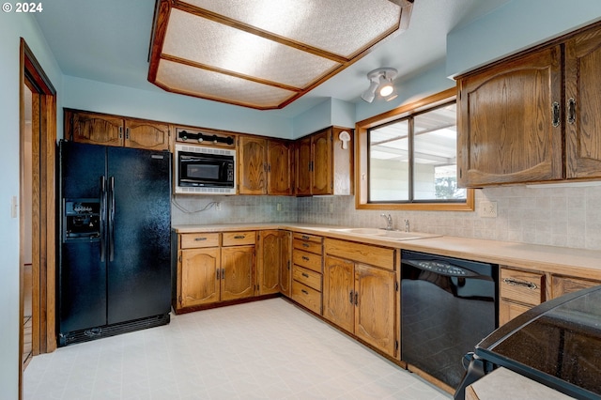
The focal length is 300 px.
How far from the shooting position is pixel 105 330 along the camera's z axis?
266 centimetres

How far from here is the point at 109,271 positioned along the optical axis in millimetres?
2674

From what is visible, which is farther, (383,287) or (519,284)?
(383,287)

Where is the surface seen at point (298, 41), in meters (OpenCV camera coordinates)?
(-0.02, -1.11, 2.10)

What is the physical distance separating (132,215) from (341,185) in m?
2.18

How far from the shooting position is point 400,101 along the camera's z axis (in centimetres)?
297

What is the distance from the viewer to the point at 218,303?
3.41m

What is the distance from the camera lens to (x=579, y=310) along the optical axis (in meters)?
0.72

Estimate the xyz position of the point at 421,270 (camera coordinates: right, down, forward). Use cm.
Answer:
(80, 47, 199)

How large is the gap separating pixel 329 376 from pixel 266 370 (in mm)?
448

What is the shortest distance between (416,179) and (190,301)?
2686 mm

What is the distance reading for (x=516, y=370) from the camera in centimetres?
50

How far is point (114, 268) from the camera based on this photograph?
2695 millimetres

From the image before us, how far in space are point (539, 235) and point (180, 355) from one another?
2.71m

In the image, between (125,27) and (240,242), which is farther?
(240,242)

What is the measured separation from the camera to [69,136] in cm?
291

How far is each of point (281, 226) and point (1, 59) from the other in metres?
2.77

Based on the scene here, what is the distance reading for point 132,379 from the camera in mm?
2002

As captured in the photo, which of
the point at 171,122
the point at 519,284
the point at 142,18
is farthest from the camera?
the point at 171,122

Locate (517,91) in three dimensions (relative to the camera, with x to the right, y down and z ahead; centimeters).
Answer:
(132, -66, 182)

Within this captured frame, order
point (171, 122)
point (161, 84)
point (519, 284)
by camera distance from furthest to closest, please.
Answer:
point (171, 122) → point (161, 84) → point (519, 284)

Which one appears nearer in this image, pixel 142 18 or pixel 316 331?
pixel 142 18

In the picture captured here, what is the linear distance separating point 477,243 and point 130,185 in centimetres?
293
